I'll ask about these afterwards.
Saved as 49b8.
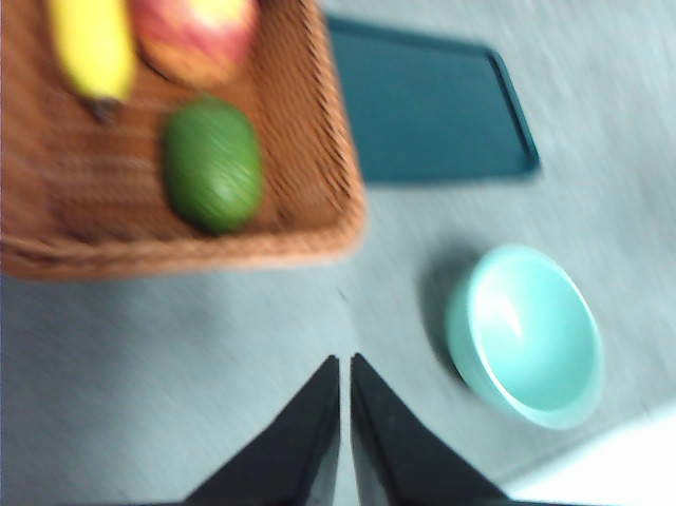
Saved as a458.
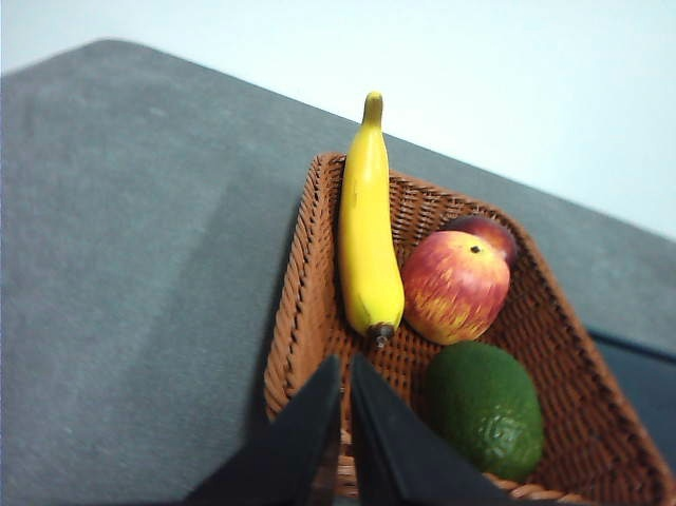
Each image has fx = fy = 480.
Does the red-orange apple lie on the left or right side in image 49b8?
left
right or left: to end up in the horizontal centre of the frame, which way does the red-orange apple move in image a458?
left
